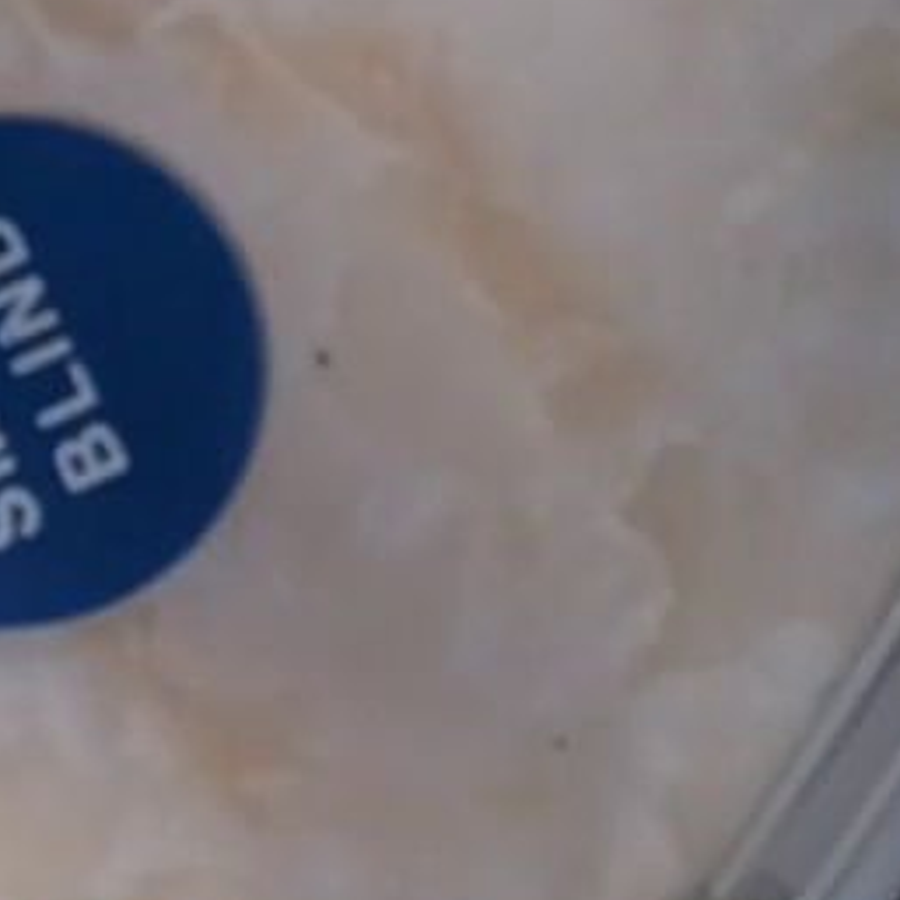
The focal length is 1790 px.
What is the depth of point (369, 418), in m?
0.172
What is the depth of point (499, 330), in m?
0.174
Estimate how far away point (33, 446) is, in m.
0.167
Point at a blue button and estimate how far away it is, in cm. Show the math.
Position in the image: (12, 337)
Endpoints: (8, 120), (8, 625)
Size in pixels = 625 - 120 = 505 px
Actual size ≈ 4.8 cm
Depth = focal length · actual size / size in pixels = 1790 · 4.8 / 505 = 17.0 cm
